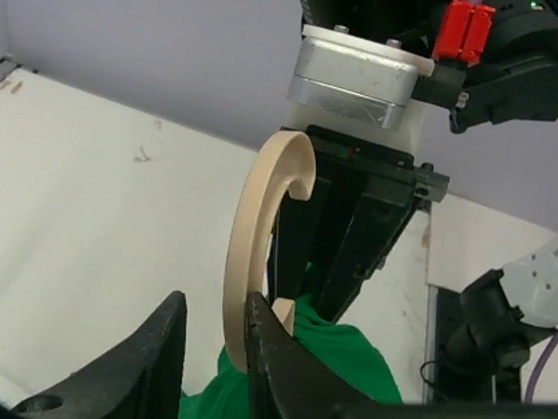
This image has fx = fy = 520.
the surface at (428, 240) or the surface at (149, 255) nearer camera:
the surface at (149, 255)
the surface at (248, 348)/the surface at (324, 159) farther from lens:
the surface at (324, 159)
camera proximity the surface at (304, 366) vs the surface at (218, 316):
the surface at (304, 366)
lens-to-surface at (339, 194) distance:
0.24 meters
